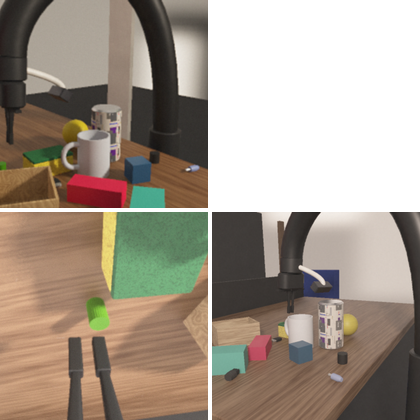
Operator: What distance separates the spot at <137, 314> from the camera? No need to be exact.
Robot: About 22 centimeters.
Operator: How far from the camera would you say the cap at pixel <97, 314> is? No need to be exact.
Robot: About 17 centimeters.
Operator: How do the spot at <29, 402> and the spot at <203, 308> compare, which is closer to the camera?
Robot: The spot at <203, 308>.
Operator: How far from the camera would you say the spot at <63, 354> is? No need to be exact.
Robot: About 25 centimeters.
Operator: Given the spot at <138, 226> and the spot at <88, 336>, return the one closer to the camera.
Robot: The spot at <138, 226>.
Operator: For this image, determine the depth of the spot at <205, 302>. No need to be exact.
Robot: About 22 centimeters.
